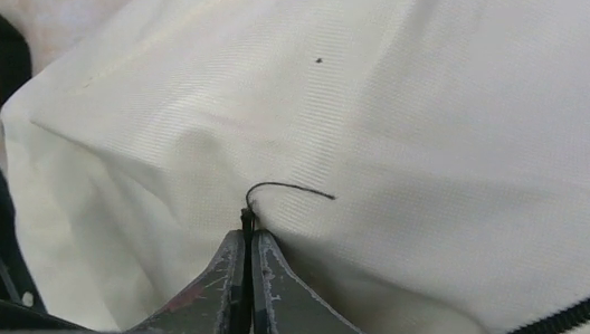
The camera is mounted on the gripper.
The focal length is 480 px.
<question>From the viewpoint of this shot, is the spot at (289,144) under 0.33 metres away?</question>
<answer>Yes</answer>
<question>From the viewpoint of this shot, is the spot at (201,170) under 0.06 metres away?</question>
<answer>No</answer>
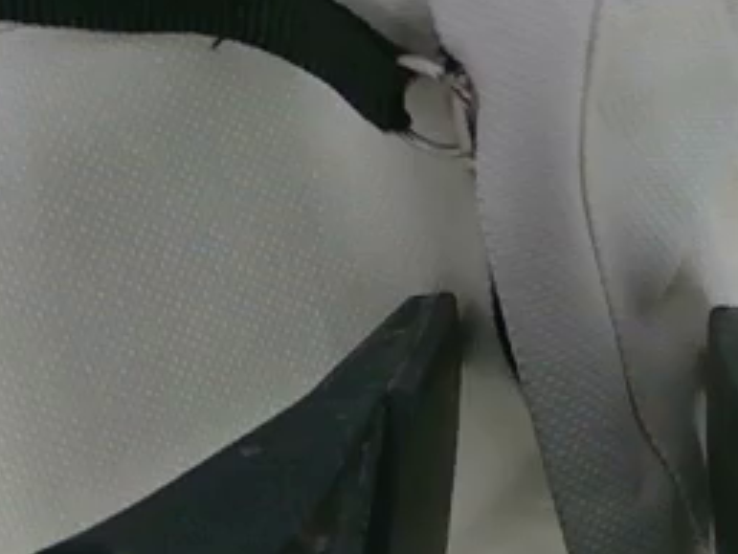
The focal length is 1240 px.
<question>From the viewpoint of this shot, is the spot at (239,10) under 0.26 metres away?</question>
<answer>Yes</answer>
<question>From the viewpoint of this shot, is the spot at (667,500) under 0.4 metres away?</question>
<answer>Yes</answer>
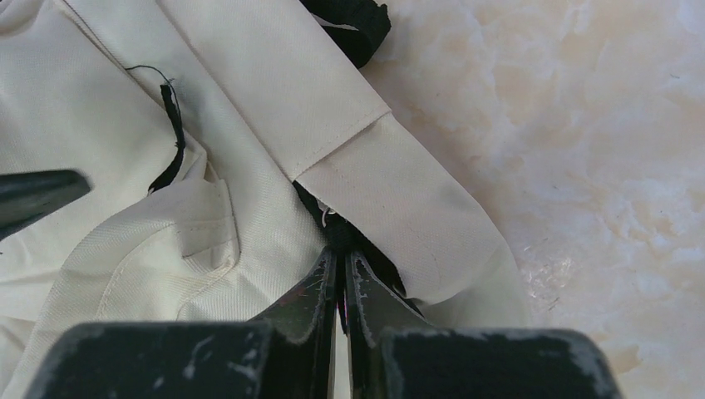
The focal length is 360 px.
<question>From the viewpoint of this shot, is the spot at (52,260) under 0.28 metres away?</question>
<answer>Yes</answer>
<question>From the viewpoint of this shot, is the spot at (247,164) under 0.3 metres away?</question>
<answer>Yes</answer>
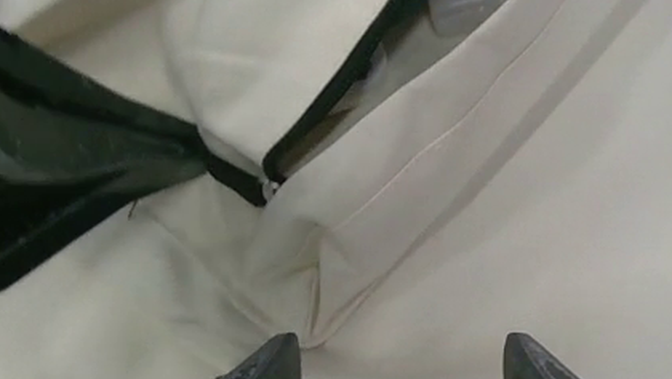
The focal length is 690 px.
<question>From the viewpoint of this shot, is the spot at (186,32) under 0.5 metres away?</question>
<answer>Yes</answer>
<question>From the viewpoint of this shot, is the spot at (340,101) under 0.1 metres away?</question>
<answer>No</answer>
